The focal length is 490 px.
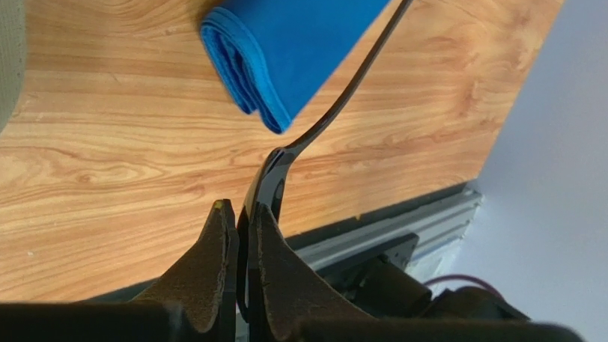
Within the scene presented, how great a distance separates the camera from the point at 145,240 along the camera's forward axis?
0.26 metres

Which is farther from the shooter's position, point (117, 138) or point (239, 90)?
point (239, 90)

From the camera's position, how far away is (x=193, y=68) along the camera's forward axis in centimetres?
22.8

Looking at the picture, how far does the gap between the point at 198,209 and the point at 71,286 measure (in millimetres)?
81

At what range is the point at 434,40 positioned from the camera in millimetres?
401

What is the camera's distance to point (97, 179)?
0.707 ft

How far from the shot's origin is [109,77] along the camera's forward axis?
0.20 m

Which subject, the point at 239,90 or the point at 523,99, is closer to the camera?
the point at 239,90

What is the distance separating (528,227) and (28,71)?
68.5cm

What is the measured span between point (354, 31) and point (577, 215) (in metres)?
0.52

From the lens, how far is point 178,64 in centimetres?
22.1

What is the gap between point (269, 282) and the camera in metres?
0.09

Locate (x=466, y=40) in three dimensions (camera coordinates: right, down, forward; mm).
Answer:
(144, -117, 450)

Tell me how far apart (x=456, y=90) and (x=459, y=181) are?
179 mm

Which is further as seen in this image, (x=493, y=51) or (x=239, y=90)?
(x=493, y=51)

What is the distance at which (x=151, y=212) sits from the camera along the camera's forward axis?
0.828 feet

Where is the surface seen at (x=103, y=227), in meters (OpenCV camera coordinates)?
(-0.100, 0.028, 0.233)
